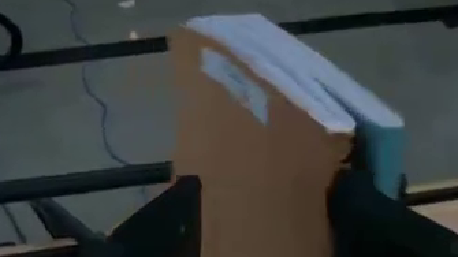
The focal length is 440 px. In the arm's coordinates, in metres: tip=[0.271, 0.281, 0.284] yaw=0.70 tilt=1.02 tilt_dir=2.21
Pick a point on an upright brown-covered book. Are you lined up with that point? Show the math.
Upright brown-covered book: at (260, 170)
Spot straight below the gripper: (248, 239)
Error right in the image ≈ 0.001 m
Error up in the image ≈ 0.012 m
Image right, in the arm's axes = (cos(yaw), sin(yaw)) = (cos(0.70), sin(0.70)) = (0.765, 0.644)
Image up, in the arm's axes = (-sin(yaw), cos(yaw)) = (-0.644, 0.765)
Move = error right × image right + error up × image up = 0.001 × (0.765, 0.644) + 0.012 × (-0.644, 0.765) = (-0.007, 0.010) m
Goal = tip + move = (0.271, 0.281) + (-0.007, 0.010) = (0.264, 0.291) m
Length of the move = √((-0.007)² + 0.010²) = 0.012 m
Lined up (within 0.02 m)? 0.012 < 0.02, so yes
